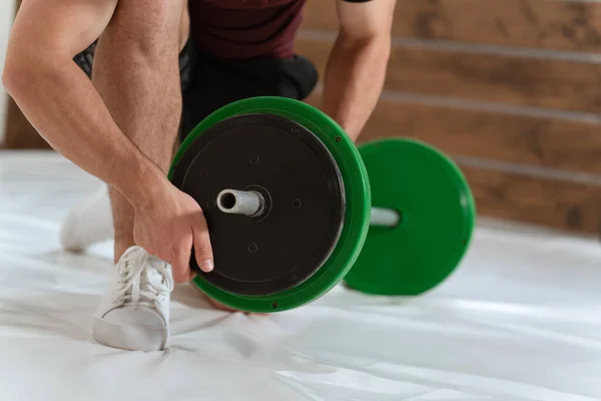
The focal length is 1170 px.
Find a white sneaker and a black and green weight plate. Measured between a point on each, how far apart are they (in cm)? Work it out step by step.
White sneaker: at (136, 304), depth ≈ 159.2 cm
Black and green weight plate: at (291, 193), depth ≈ 151.2 cm
Offset in the image plane ≈ 26.0 cm
Depth offset = 159.2 − 151.2 = 8.0 cm
Straight-line distance = √(offset in the image plane² + depth offset²) = √(26.0² + 8.0²) = 27.2 cm
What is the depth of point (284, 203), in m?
1.513
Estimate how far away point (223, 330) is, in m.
1.705
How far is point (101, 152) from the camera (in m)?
1.444
